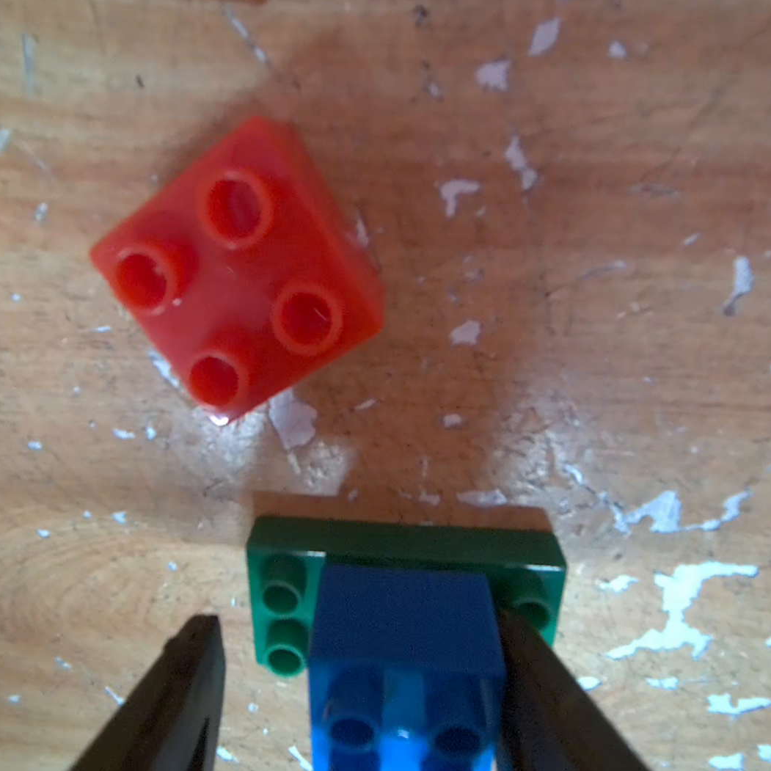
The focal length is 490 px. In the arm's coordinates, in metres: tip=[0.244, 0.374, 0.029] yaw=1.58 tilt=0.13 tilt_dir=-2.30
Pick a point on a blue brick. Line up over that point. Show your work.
Blue brick: pixel (400, 629)
Going straight down, the gripper lands at: (356, 638)
Gap right in the image: about 0.008 m
Gap up in the image: about 0.012 m
Image right, in the arm's axes = (cos(yaw), sin(yaw)) = (cos(1.58), sin(1.58)) = (-0.009, 1.000)
Image up, in the arm's axes = (-sin(yaw), cos(yaw)) = (-1.000, -0.009)
Move = gap right * image right + gap up * image up = 0.008 * (-0.009, 1.000) + 0.012 * (-1.000, -0.009) = (-0.012, 0.008) m
New position = tip + move = (0.244, 0.374) + (-0.012, 0.008) = (0.232, 0.382) m
Length of the move = sqrt((-0.012)^2 + 0.008^2) = 0.014 m
Lined up before the move (within 0.02 m)? 0.014 < 0.02, so yes
